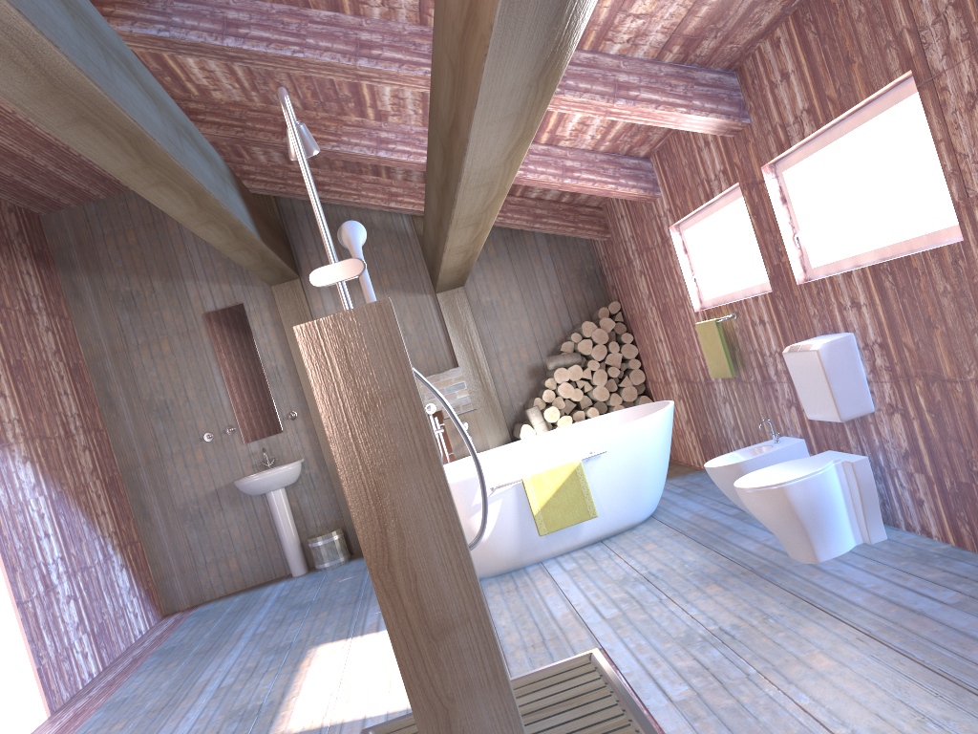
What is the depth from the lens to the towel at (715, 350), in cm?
514.9
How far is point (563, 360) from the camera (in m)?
7.279
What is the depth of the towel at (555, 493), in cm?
492.8
